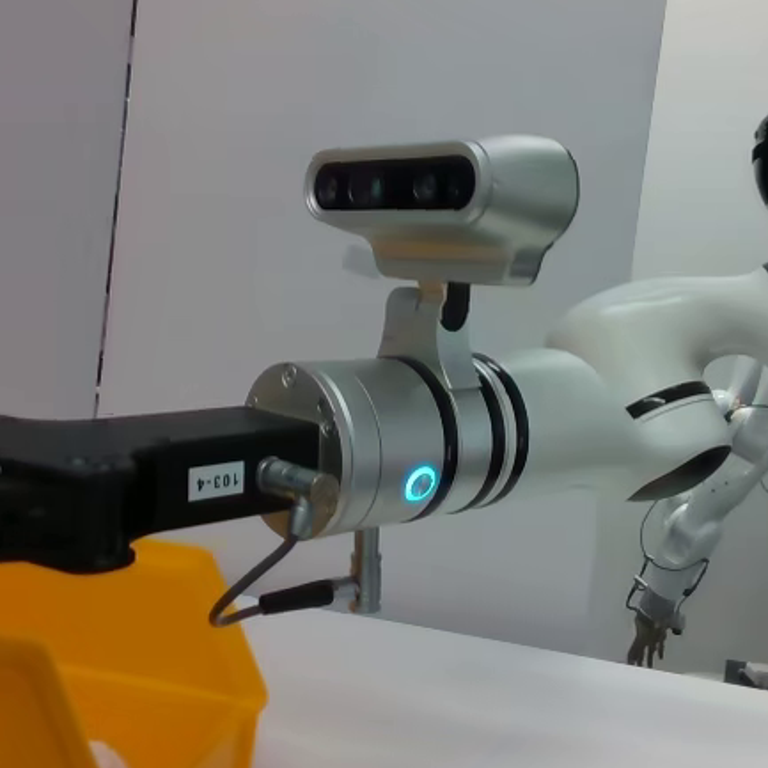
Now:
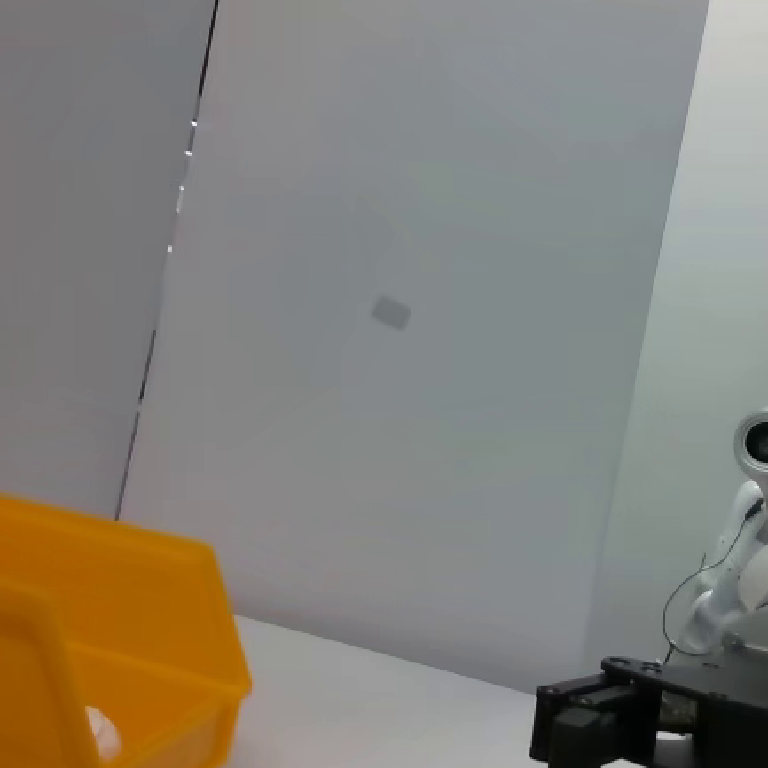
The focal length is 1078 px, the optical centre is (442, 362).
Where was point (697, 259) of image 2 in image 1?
[643, 173]
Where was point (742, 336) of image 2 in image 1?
[693, 248]
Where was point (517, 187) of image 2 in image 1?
[482, 118]
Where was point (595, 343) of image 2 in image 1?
[578, 279]
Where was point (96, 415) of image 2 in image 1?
[52, 401]
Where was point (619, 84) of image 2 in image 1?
out of view
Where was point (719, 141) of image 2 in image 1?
[656, 49]
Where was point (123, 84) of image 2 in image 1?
[43, 36]
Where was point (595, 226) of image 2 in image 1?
[569, 154]
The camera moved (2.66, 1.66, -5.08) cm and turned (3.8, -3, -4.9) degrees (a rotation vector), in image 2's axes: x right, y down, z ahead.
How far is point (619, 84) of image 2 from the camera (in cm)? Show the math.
In image 1: out of view, so can't triangulate
Estimated depth: about 85.7 cm
